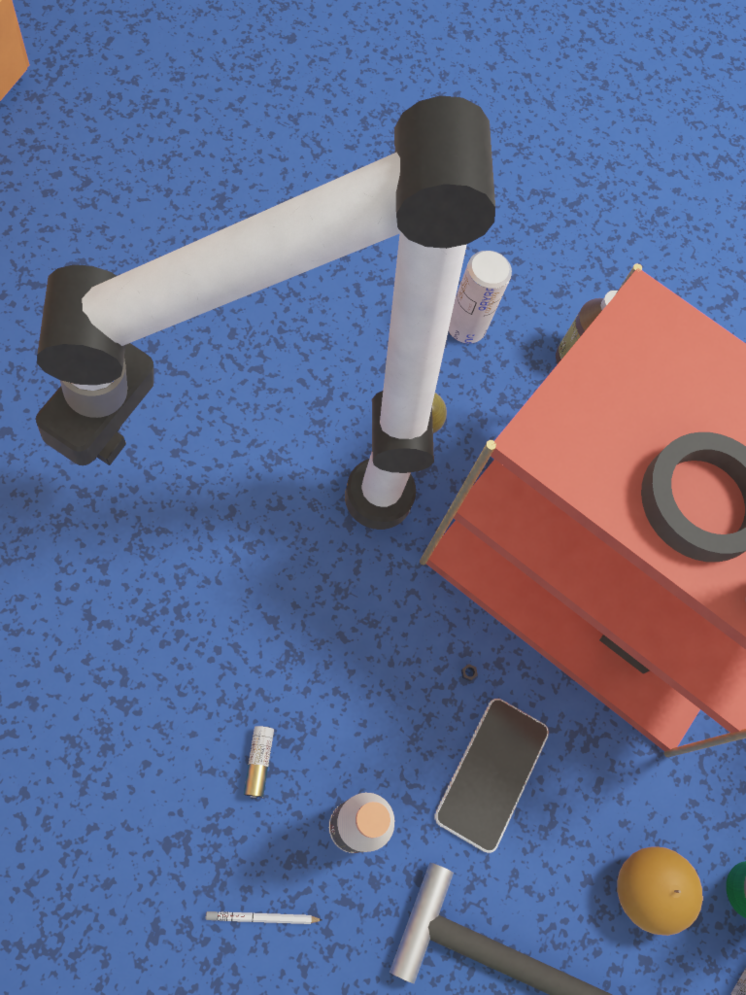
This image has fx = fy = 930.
How far is the hammer at 472,944 from me, looking through this camera, in cm? -> ~93.0 centimetres.
How far back from the lens is the battery at 258,762, in cm? -> ~97.2 centimetres.
distance camera the phone at 491,775
[cm] -> ~100.9 centimetres.
What is the distance between the camera and the surface at 483,608, in cm? -> ~108.5 centimetres.
